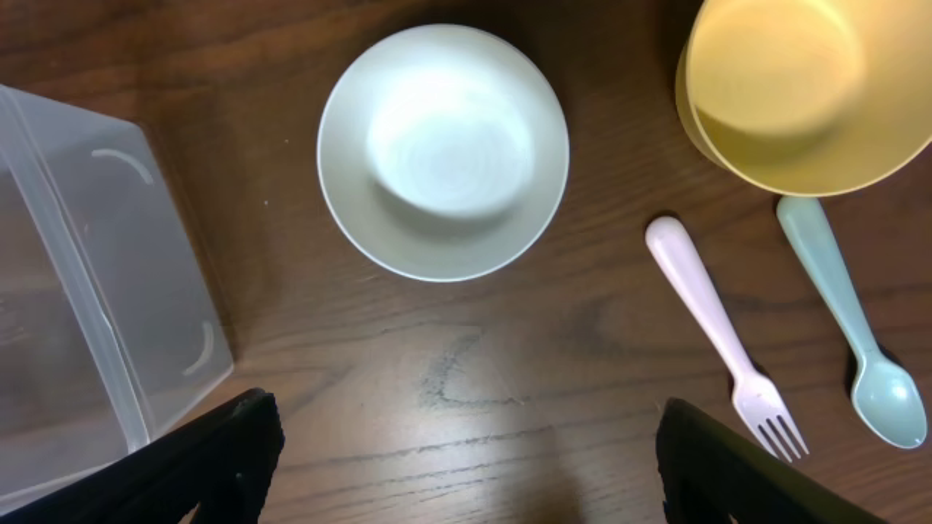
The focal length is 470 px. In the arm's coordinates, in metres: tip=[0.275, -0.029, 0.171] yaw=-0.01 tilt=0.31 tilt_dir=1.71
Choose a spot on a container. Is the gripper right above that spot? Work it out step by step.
Container: pixel (114, 351)
Where the gripper would land: (477, 282)
Gap right in the picture ~ -0.146 m
Gap up in the picture ~ -0.014 m
Picture right, in the arm's axes = (cos(yaw), sin(yaw)) = (cos(-0.01), sin(-0.01)) = (1.000, -0.010)
Picture up, in the arm's axes = (-sin(yaw), cos(yaw)) = (0.010, 1.000)
Move = gap right * picture right + gap up * picture up = -0.146 * (1.000, -0.010) + (-0.014) * (0.010, 1.000) = (-0.146, -0.013) m
Goal = tip + move = (0.275, -0.029) + (-0.146, -0.013) = (0.129, -0.042) m
Distance to move = sqrt((-0.146)**2 + (-0.013)**2) = 0.147 m
Lined up (within 0.02 m)? 0.147 >= 0.02, so no
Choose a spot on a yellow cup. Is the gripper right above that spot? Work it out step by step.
Yellow cup: pixel (804, 73)
Where the gripper would land: (477, 282)
Gap right in the picture ~ 0.172 m
Gap up in the picture ~ 0.117 m
Picture right, in the arm's axes = (cos(yaw), sin(yaw)) = (cos(-0.01), sin(-0.01)) = (1.000, -0.010)
Picture up, in the arm's axes = (-sin(yaw), cos(yaw)) = (0.010, 1.000)
Move = gap right * picture right + gap up * picture up = 0.172 * (1.000, -0.010) + 0.117 * (0.010, 1.000) = (0.173, 0.115) m
Goal = tip + move = (0.275, -0.029) + (0.173, 0.115) = (0.448, 0.086) m
Distance to move = sqrt(0.173**2 + 0.115**2) = 0.208 m
Lined up (within 0.02 m)? 0.208 >= 0.02, so no
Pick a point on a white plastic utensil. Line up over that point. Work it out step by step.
White plastic utensil: pixel (762, 409)
Where the gripper would land: (477, 282)
Gap right in the picture ~ 0.169 m
Gap up in the picture ~ -0.072 m
Picture right, in the arm's axes = (cos(yaw), sin(yaw)) = (cos(-0.01), sin(-0.01)) = (1.000, -0.010)
Picture up, in the arm's axes = (-sin(yaw), cos(yaw)) = (0.010, 1.000)
Move = gap right * picture right + gap up * picture up = 0.169 * (1.000, -0.010) + (-0.072) * (0.010, 1.000) = (0.168, -0.074) m
Goal = tip + move = (0.275, -0.029) + (0.168, -0.074) = (0.443, -0.103) m
Distance to move = sqrt(0.168**2 + (-0.074)**2) = 0.184 m
Lined up to begin with (within 0.02 m)? 0.184 >= 0.02, so no
